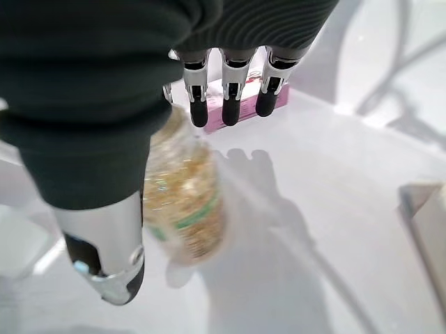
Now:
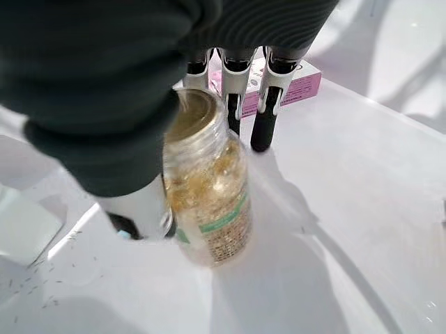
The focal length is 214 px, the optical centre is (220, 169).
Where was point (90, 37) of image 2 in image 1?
on the gripper
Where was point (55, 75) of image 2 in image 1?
on the gripper
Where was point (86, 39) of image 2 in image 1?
on the gripper
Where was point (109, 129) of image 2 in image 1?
on the gripper
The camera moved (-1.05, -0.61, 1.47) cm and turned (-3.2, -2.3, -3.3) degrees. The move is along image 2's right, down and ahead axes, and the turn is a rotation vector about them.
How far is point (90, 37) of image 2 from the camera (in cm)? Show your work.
Match in image 1: it moves with the camera, so can't triangulate
Depth by eye ≈ 3.4 cm
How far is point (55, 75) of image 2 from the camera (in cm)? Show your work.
Match in image 1: it moves with the camera, so can't triangulate
Depth by eye ≈ 3.7 cm
